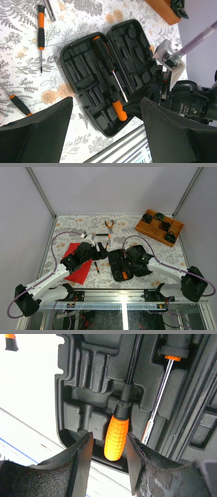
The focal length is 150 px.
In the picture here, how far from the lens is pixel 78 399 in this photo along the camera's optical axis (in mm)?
205

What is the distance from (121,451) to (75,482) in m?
0.13

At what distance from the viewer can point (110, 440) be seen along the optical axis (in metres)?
0.19

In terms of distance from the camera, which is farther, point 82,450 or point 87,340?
point 87,340

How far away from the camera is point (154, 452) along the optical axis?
0.300ft

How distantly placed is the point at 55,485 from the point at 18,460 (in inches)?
12.66

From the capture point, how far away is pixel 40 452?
28.5 centimetres

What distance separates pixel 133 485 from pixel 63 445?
14.0cm

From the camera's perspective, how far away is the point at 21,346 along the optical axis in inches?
8.43

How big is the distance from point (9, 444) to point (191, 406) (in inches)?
13.29

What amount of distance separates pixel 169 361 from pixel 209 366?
0.03 metres

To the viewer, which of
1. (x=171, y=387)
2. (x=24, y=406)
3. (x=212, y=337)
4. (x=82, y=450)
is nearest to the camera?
(x=82, y=450)

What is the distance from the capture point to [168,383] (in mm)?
148

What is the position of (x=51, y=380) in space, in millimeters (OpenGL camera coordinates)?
(-83, 51, -219)

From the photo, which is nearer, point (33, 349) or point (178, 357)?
point (178, 357)

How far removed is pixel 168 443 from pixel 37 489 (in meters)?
0.15

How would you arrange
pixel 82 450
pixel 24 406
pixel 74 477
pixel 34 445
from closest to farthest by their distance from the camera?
pixel 74 477 → pixel 82 450 → pixel 24 406 → pixel 34 445

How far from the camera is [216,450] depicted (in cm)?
15.5

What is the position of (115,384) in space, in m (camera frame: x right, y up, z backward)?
(0.008, 0.037, -0.176)

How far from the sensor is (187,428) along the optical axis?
15.0cm

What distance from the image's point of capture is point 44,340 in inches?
7.85

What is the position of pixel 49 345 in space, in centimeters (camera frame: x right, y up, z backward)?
(-7.9, 9.4, -20.0)
